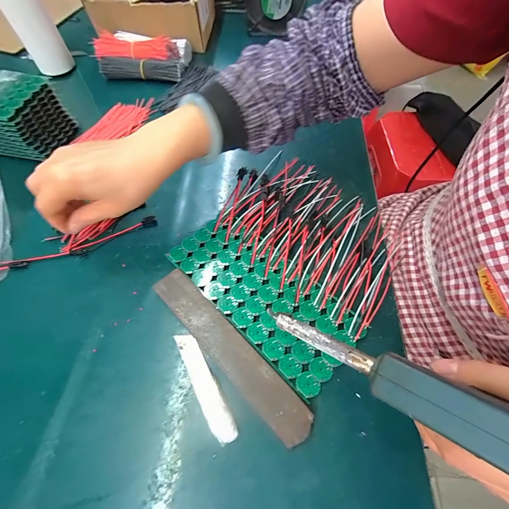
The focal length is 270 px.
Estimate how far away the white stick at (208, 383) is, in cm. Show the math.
Endpoints: (182, 334), (230, 442)
Real span ≈ 11.1 cm
Apparent span = √((230 - 182)² + (442 - 334)²) = 118 px
Distance = focal length · real span / apparent span = 270 · 11.1 / 118 = 25.4 cm
